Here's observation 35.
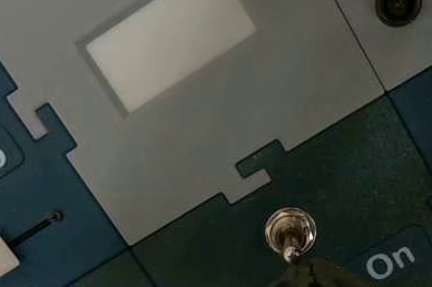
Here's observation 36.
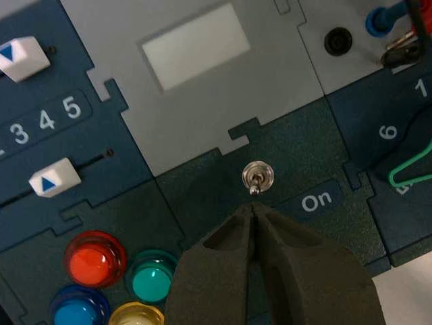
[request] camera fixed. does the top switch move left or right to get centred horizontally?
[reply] right
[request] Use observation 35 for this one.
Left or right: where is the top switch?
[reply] right
